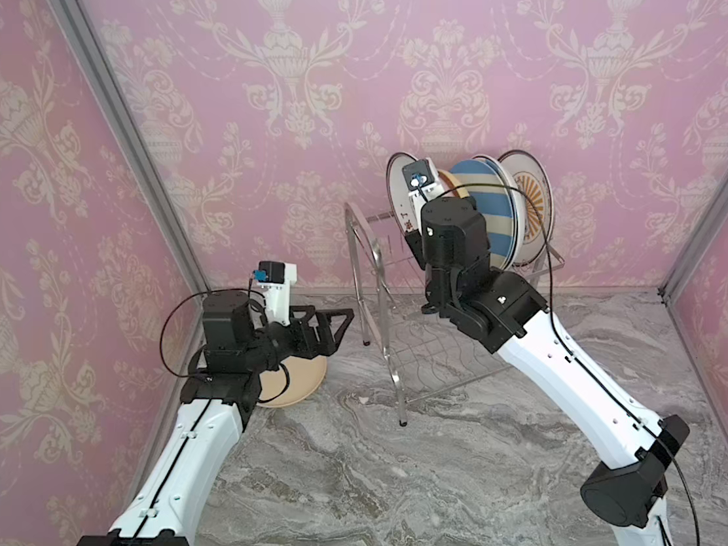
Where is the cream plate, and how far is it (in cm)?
(287, 383), 73.5 cm
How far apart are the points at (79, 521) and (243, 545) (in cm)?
27.1
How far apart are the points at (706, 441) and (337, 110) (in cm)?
96.7
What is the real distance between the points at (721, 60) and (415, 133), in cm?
54.5
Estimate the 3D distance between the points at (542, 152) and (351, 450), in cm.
70.9
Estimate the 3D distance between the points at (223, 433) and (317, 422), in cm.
45.4
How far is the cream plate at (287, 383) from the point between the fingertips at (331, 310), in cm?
14.3
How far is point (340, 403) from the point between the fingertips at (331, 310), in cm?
29.9
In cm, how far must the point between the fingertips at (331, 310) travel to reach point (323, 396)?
29.9
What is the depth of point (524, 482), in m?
0.92
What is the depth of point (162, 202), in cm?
104.5
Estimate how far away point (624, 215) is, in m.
1.10
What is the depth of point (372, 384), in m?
1.06
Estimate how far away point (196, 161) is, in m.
1.00
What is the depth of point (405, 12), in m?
0.79
